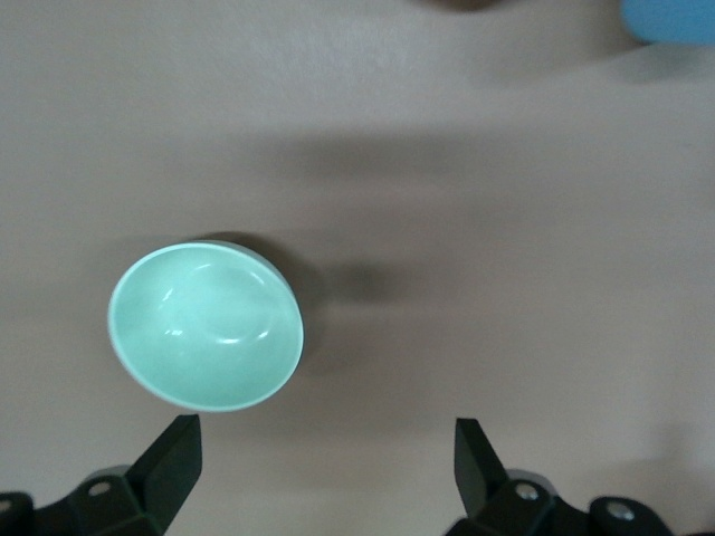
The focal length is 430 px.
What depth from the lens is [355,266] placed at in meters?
0.346

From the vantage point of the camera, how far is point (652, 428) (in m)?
0.413

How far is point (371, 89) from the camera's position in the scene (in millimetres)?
296

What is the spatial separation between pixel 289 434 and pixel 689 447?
393 mm

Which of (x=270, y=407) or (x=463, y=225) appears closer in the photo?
(x=463, y=225)

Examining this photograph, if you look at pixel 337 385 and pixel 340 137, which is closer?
pixel 340 137

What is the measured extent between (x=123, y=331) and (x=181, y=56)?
19.6 centimetres

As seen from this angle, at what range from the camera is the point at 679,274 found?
352 mm

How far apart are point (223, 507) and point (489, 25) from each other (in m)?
0.493

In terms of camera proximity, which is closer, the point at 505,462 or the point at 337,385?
the point at 337,385

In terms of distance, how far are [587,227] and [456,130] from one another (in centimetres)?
13.1

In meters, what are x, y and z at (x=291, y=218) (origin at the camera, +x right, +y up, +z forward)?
(-0.053, 0.039, 0.330)

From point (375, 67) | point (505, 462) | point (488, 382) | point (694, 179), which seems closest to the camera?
point (375, 67)

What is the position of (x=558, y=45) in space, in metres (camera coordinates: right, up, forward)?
(0.133, 0.151, 0.288)

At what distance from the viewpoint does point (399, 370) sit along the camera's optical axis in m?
0.383

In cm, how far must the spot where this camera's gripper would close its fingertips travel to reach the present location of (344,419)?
25.2

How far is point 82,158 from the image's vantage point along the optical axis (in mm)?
310

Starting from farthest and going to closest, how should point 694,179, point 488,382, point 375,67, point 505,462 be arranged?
point 505,462 → point 488,382 → point 694,179 → point 375,67

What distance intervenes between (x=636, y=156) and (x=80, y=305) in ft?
1.482

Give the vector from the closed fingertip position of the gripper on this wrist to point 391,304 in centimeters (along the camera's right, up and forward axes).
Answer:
(3.7, 3.1, 19.5)

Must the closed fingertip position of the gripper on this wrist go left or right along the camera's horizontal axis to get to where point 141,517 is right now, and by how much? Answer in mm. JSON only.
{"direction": "left", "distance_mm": 35}

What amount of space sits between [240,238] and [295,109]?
106mm

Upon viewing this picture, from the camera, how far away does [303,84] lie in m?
0.294

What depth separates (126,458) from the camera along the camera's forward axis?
41.7cm

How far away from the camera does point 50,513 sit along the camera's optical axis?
0.103 m

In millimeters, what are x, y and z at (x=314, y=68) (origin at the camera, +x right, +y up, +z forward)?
(-31, 136, 291)

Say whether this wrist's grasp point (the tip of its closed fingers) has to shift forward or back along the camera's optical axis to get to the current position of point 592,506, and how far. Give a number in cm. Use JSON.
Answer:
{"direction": "back", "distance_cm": 6.4}
